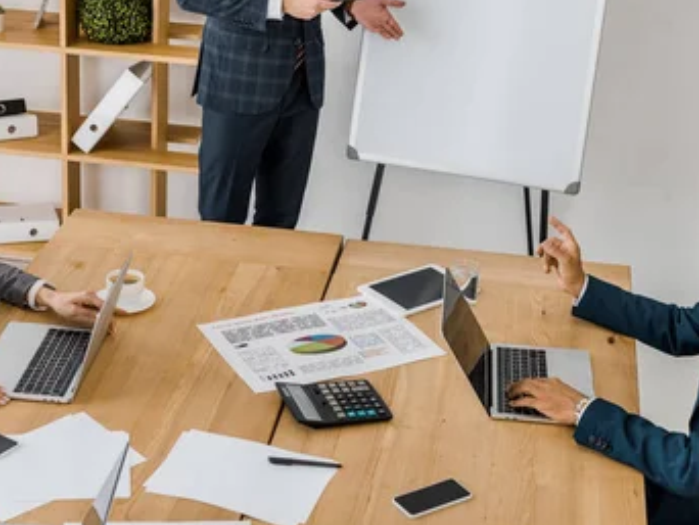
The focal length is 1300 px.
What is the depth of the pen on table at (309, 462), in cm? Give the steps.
Edge pixels: (267, 460), (341, 465)
Physical size ≈ 13.6 cm
Size in pixels = √((341 - 267)² + (465 - 460)²) = 74 px
Depth = focal length × physical size / size in pixels = 1300 × 13.6 / 74 = 238.9 cm
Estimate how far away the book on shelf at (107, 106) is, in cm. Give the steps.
Edge pixels: (149, 61), (78, 149)
Physical size ≈ 38.0 cm
Size in pixels = √((149 - 78)² + (149 - 61)²) = 113 px
Depth = focal length × physical size / size in pixels = 1300 × 38.0 / 113 = 437.2 cm
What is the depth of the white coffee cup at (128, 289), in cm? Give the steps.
Edge pixels: (107, 285), (144, 285)
Physical size ≈ 8.3 cm
Size in pixels = 144 - 107 = 37 px
Depth = focal length × physical size / size in pixels = 1300 × 8.3 / 37 = 291.6 cm
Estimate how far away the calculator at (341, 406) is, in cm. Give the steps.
Edge pixels: (284, 406), (384, 401)
Physical size ≈ 19.6 cm
Size in pixels = √((384 - 284)² + (406 - 401)²) = 100 px
Depth = focal length × physical size / size in pixels = 1300 × 19.6 / 100 = 254.8 cm
